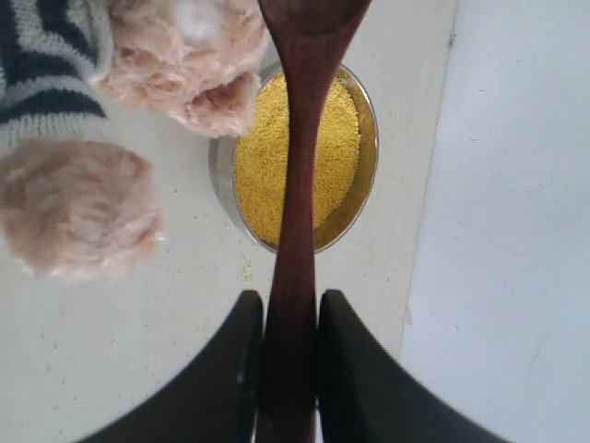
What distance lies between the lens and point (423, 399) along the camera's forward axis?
0.072m

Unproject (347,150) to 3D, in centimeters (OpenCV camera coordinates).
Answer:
(4.3, -4.1, 36.4)

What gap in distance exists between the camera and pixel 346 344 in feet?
0.290

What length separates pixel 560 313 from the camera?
16.78 inches

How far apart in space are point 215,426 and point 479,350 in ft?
1.623

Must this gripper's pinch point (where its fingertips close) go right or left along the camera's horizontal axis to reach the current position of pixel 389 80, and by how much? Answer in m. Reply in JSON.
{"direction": "right", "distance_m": 0.098}

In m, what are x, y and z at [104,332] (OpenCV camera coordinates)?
(-0.127, 0.088, 0.309)

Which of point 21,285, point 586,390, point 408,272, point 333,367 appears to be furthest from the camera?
point 408,272

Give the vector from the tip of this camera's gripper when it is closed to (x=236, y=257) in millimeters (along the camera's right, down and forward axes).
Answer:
(-46, 14, 251)

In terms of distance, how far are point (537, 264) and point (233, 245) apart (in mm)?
294

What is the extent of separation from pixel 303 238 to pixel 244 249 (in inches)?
10.92

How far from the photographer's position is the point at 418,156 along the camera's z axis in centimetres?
51.9

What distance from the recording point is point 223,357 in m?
0.083

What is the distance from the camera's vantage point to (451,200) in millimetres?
514

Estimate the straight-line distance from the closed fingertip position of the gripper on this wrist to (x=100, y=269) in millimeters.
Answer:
58

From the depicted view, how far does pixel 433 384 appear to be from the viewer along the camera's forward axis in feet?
1.762

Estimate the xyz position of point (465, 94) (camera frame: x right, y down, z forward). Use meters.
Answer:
(0.187, -0.117, 0.498)

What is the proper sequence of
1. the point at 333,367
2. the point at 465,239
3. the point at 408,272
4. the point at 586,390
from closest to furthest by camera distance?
1. the point at 333,367
2. the point at 586,390
3. the point at 465,239
4. the point at 408,272

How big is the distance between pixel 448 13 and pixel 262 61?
0.270 metres

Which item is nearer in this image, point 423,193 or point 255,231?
point 255,231

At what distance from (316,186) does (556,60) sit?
0.262 m

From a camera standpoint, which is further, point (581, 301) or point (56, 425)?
point (581, 301)

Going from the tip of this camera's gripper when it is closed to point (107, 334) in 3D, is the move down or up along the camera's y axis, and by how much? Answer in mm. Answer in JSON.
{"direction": "down", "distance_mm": 58}

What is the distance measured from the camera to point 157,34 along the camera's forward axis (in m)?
0.173

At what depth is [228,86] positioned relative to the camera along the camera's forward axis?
220mm

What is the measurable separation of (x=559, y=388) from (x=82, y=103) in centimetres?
46.9

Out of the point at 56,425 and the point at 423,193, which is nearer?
the point at 56,425
